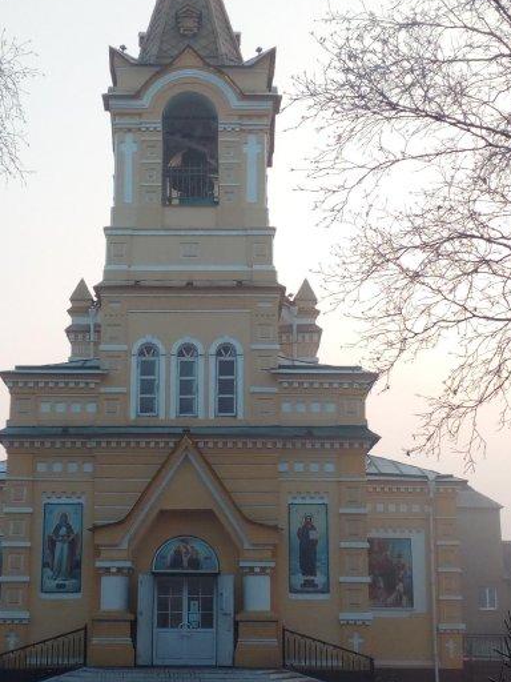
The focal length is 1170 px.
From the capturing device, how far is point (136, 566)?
2870 cm

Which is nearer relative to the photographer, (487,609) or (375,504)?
(375,504)

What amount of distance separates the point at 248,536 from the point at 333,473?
3050mm

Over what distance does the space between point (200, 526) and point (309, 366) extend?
17.1 ft

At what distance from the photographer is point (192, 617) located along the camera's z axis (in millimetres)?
28841

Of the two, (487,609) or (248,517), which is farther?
(487,609)

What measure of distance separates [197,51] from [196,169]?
3.35m

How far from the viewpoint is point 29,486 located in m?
29.6

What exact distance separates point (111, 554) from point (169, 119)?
12.6 metres

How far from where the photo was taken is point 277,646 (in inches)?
1106

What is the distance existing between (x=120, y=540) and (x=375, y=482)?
799 cm

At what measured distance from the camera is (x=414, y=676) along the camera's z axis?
3103 cm

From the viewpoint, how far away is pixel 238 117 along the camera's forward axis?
108 feet

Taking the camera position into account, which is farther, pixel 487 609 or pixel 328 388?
pixel 487 609

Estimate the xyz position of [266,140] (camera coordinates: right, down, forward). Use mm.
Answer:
(299, -5663, 33156)

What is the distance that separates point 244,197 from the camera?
32.4 m

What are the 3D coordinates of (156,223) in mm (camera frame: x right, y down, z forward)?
(-2759, -3258, 32246)

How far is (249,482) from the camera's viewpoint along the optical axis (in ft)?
97.9

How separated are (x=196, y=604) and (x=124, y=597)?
1.87 meters

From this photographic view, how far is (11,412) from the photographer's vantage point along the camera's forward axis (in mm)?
30460

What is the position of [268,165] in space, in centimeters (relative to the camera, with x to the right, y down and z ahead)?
(34, -499, 3346)
